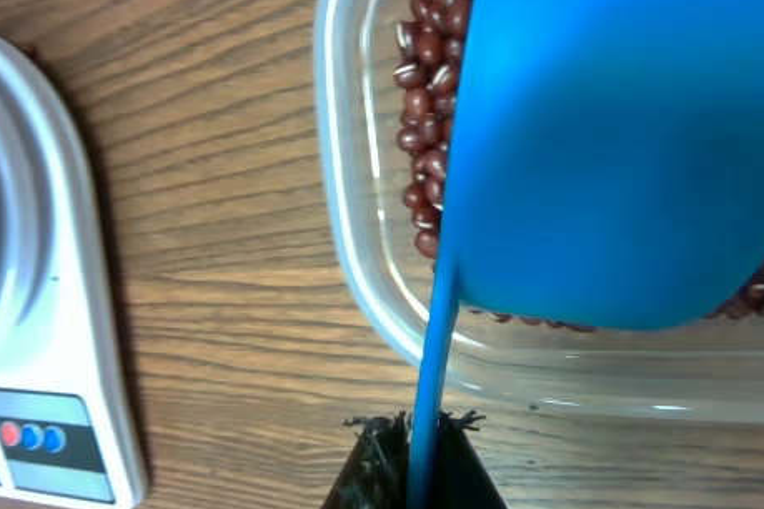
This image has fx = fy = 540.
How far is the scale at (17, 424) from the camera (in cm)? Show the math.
Actual size ~ 20.6 cm
Opposite edges: (23, 55), (23, 499)
Size in pixels = 499 - 55 = 444 px
Depth = focal length * actual size / size in pixels = 540 * 20.6 / 444 = 25.1 cm
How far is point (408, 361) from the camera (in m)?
0.197
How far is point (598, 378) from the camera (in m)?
0.178
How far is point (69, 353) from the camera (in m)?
0.224
